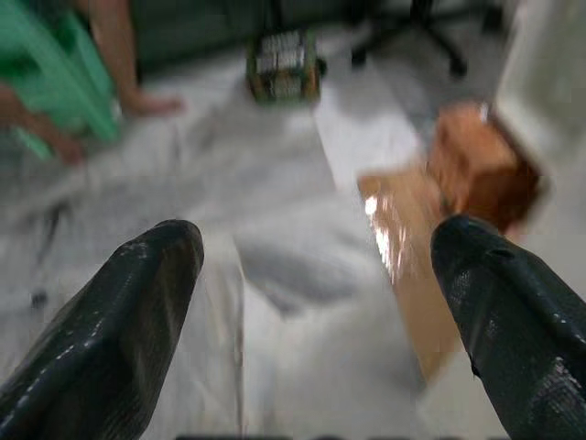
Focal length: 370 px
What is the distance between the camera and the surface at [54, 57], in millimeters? 1049 mm.
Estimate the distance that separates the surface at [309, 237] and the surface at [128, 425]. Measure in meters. 0.941 m.
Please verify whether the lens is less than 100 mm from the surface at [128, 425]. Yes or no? Yes.
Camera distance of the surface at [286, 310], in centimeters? 89.5 cm.
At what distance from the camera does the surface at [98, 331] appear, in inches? 2.2 in.
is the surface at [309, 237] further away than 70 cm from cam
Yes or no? Yes.
